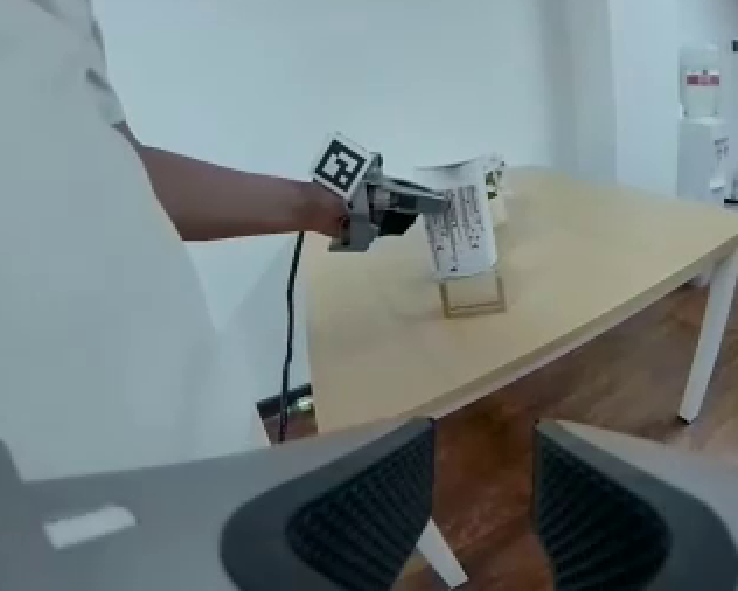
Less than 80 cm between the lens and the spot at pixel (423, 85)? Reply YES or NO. NO
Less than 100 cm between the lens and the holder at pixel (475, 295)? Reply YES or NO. YES
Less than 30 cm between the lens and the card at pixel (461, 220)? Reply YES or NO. NO
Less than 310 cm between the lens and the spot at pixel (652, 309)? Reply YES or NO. YES
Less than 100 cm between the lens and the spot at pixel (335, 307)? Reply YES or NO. YES
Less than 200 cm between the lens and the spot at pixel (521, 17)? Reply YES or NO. YES
